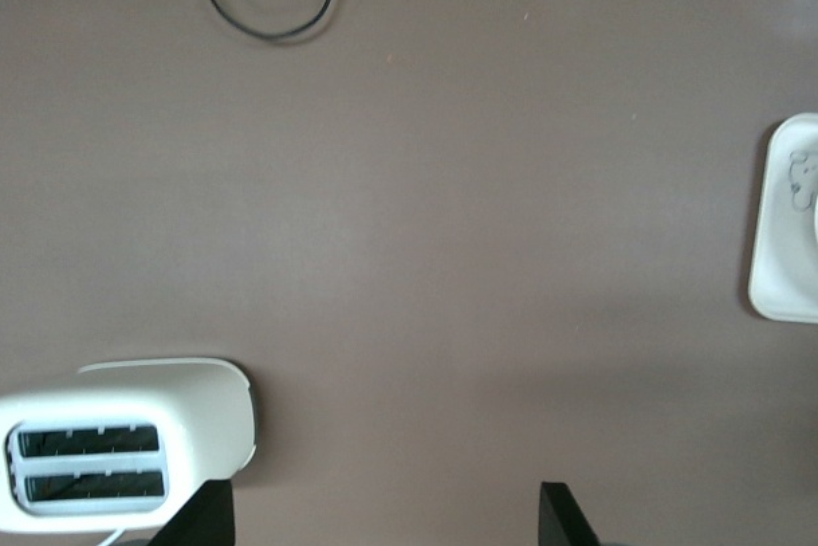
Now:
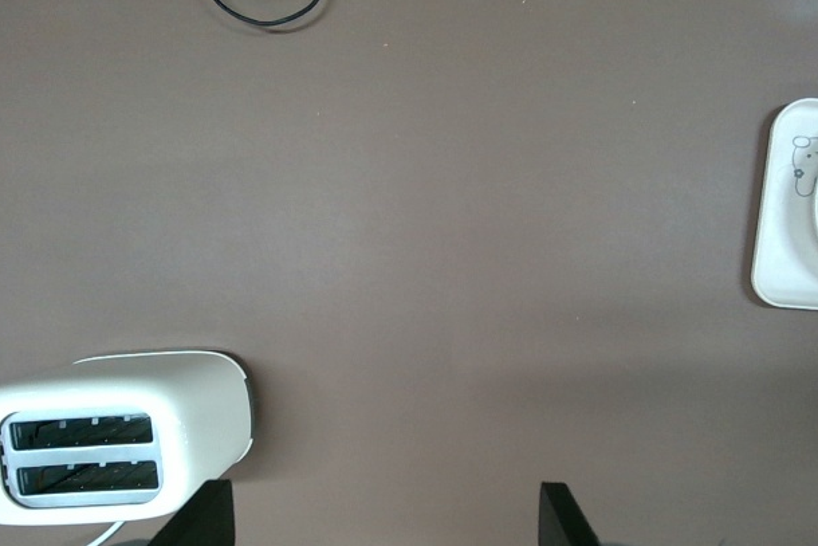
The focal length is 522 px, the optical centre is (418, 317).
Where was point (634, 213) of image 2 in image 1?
[634, 226]
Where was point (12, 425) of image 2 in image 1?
[20, 435]
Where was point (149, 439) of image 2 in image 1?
[155, 447]
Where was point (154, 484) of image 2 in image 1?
[160, 492]
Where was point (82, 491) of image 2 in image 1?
[89, 499]
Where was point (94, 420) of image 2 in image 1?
[100, 430]
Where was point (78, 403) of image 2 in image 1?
[84, 412]
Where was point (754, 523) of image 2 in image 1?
[749, 532]
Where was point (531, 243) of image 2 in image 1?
[532, 254]
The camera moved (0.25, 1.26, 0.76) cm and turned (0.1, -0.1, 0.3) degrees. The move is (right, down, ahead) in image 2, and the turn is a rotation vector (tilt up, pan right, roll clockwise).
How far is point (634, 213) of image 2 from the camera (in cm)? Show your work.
Match in image 1: (634, 226)
Lens distortion: small
With the camera's turn undone = (634, 226) rotated by (-0.1, 0.1, -0.3) degrees = (635, 226)
Shift in y = 226 − 213 = 13 px
Pixels from centre = 226 − 317 = -91 px
Depth = (focal length × move down − pixels from centre × move ahead) / shift = (522 × 1.26 − (-91) × 0.76) / 13 = (657.72 − (-69.16)) / 13 = 726.88 / 13 = 55.9 cm
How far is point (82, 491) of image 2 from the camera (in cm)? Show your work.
Match in image 1: (89, 499)
Lens distortion: small
With the camera's turn undone = (89, 499) rotated by (-0.1, 0.1, -0.3) degrees = (91, 502)
Shift in y = 502 − 491 = 11 px
Pixels from centre = 502 − 317 = 185 px
Depth = (focal length × move down − pixels from centre × move ahead) / shift = (522 × 1.26 − 185 × 0.76) / 11 = (657.72 − 140.6) / 11 = 517.12 / 11 = 47.0 cm
